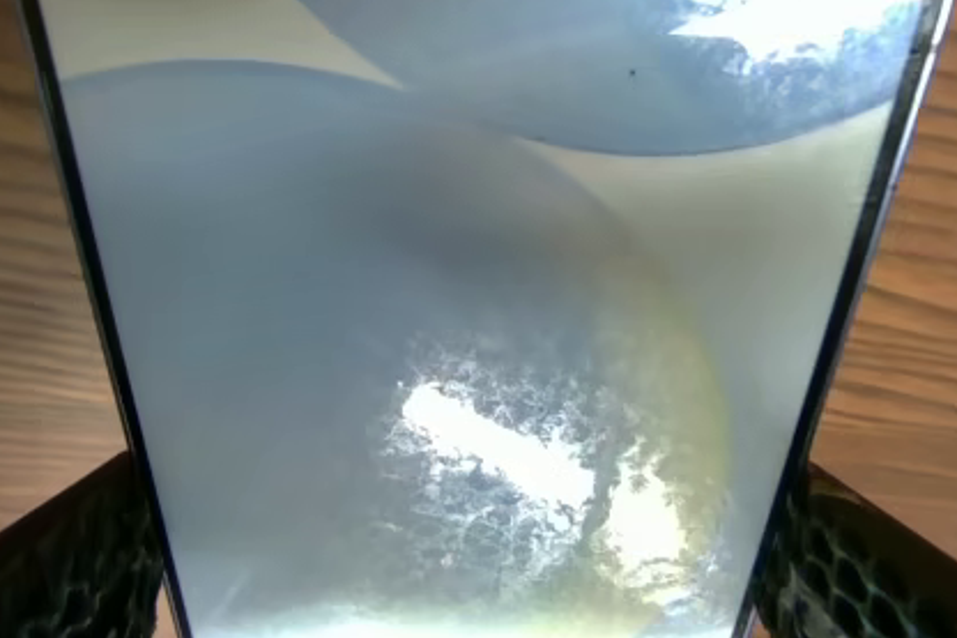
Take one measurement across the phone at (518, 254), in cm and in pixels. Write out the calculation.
True span: about 7.3 cm
Edge pixels: (80, 246), (866, 262)
Span in pixels = sqrt((866 - 80)^2 + (262 - 246)^2) = 786 px
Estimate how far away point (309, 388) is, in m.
0.076
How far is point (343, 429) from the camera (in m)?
0.079
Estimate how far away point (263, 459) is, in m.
0.082
